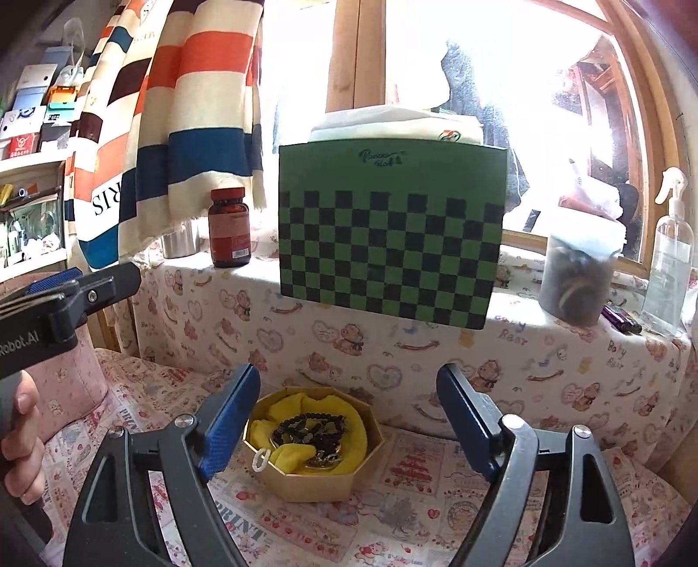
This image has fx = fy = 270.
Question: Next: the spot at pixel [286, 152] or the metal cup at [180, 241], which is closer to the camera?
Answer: Should be the spot at pixel [286, 152].

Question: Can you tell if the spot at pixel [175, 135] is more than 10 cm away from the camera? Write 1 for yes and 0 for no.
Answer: 1

